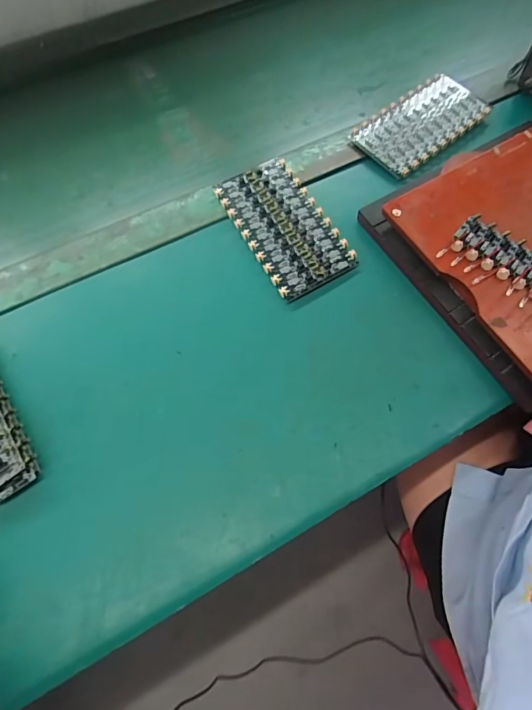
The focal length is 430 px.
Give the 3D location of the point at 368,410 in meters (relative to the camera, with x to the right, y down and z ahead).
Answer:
(0.091, 0.048, 0.377)

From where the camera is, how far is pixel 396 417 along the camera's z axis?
37.3cm

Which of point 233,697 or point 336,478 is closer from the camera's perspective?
point 336,478

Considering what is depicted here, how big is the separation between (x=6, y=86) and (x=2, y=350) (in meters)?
0.391

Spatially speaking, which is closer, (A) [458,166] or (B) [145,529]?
(B) [145,529]

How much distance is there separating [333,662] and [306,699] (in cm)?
7.5

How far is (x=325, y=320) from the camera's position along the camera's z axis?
1.344ft

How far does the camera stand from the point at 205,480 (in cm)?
36.8

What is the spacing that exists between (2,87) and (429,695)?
3.533 feet

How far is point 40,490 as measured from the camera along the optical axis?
0.375 metres

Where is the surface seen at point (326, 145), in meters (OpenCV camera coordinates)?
(0.072, -0.247, 0.492)

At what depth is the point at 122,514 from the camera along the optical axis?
0.365 m

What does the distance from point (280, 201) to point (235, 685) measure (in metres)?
0.763

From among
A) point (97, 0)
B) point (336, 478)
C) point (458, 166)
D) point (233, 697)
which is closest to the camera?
point (336, 478)

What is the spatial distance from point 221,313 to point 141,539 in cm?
20.3

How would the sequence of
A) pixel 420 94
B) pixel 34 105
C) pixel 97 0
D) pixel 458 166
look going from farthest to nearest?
pixel 97 0, pixel 34 105, pixel 420 94, pixel 458 166

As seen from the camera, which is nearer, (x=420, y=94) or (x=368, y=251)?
(x=368, y=251)

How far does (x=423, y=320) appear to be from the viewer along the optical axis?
0.402 meters

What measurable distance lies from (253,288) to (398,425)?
191mm

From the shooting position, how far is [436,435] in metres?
0.364

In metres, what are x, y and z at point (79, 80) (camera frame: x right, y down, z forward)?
(-0.247, -0.368, 0.583)

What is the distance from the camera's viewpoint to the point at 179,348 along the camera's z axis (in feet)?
1.359

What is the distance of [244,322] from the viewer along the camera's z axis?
16.48 inches
